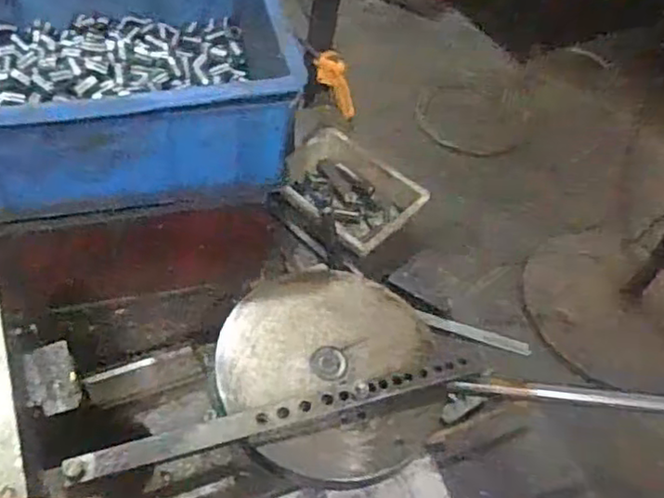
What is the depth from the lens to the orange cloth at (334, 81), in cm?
98.0
